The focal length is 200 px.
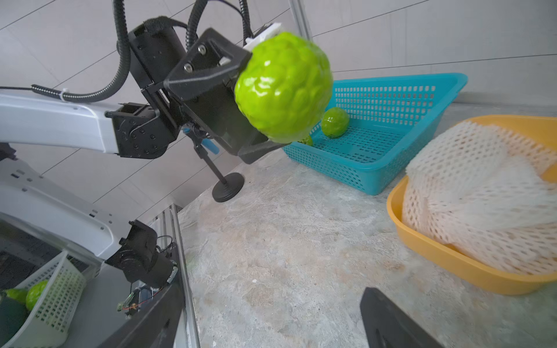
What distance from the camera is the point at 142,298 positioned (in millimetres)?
440

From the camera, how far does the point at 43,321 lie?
0.46 metres

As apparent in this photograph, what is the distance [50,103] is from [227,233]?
374mm

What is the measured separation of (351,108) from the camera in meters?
0.56

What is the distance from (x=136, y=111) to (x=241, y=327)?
1.157 ft

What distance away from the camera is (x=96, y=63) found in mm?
525

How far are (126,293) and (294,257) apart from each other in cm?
46.7

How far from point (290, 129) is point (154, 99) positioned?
0.21 metres

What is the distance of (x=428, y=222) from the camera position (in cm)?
27.9

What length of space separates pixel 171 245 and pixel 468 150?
2.144 feet

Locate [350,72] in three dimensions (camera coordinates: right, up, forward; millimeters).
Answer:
(275, 358, 669)

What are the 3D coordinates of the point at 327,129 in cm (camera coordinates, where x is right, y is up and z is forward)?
(15.7, 14.0, 53.5)

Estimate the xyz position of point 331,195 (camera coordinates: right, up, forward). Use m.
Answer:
(0.136, -0.023, 0.433)

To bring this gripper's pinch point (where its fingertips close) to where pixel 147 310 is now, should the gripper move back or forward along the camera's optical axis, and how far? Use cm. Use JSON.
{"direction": "back", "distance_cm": 1.8}

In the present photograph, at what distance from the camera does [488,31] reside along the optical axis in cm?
37.0

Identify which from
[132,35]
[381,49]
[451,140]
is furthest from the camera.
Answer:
[381,49]

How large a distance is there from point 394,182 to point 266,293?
31.5cm

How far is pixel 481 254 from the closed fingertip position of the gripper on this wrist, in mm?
264

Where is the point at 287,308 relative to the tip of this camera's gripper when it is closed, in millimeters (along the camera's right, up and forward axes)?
(28, -137, 221)

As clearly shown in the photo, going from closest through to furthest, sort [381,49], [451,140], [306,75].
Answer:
[306,75]
[451,140]
[381,49]

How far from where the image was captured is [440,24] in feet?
1.37

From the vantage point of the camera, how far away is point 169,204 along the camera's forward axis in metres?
0.75

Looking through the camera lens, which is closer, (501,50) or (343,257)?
(343,257)

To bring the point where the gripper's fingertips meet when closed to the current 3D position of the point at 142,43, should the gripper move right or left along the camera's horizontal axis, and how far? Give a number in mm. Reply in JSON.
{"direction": "left", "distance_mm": 136}

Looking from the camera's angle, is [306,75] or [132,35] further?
[132,35]

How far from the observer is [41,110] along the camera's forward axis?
0.803 ft

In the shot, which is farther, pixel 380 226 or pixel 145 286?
pixel 145 286
